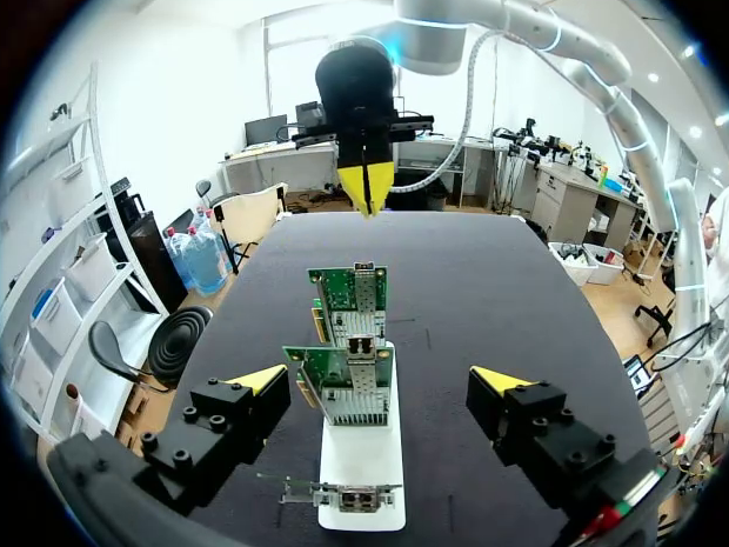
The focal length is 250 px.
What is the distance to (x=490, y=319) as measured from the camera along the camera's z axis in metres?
0.330

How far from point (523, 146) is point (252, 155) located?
2.528 metres

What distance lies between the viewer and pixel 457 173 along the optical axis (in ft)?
7.957

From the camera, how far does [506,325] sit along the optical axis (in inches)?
12.51

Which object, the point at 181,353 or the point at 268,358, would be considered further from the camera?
the point at 181,353

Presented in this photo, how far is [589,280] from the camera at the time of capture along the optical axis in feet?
4.532

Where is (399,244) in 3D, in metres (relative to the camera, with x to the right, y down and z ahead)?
(0.071, -0.061, 0.503)

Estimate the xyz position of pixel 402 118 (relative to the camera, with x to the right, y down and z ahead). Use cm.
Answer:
(3.5, -15.2, 20.6)

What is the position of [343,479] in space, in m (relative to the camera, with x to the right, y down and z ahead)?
(-0.022, 0.192, 0.172)

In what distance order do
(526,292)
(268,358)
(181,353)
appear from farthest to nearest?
(181,353) > (526,292) > (268,358)

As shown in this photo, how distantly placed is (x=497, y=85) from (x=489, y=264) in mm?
2910

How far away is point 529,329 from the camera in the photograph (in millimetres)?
304

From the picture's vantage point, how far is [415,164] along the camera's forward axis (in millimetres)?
2461

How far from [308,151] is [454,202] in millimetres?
1704

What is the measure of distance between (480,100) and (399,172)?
137.7 cm

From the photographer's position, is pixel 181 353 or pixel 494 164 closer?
pixel 181 353

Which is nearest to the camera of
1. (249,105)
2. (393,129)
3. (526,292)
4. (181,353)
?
(393,129)

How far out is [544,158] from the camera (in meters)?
1.462

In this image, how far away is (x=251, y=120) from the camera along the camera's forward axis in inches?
100.22

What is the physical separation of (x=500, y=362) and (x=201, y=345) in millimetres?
431

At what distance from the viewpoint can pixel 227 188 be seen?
2.432m

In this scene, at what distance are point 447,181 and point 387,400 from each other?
9.246ft

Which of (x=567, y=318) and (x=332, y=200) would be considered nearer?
(x=567, y=318)
